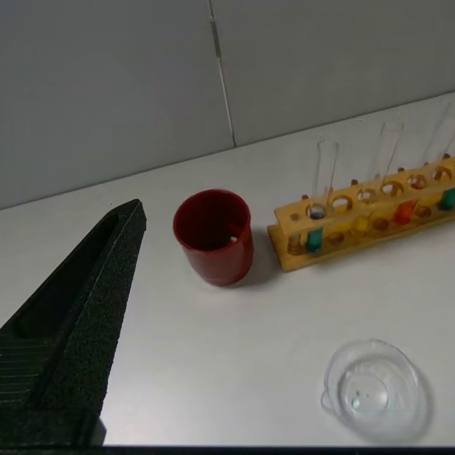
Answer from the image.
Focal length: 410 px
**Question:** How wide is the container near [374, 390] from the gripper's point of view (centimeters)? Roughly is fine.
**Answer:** 11 centimeters

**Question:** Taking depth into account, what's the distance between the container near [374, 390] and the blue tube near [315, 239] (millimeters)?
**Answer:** 173 millimeters

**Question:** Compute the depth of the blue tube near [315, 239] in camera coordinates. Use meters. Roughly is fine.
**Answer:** 0.48 meters

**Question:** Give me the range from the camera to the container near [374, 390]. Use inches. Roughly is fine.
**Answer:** 17 inches

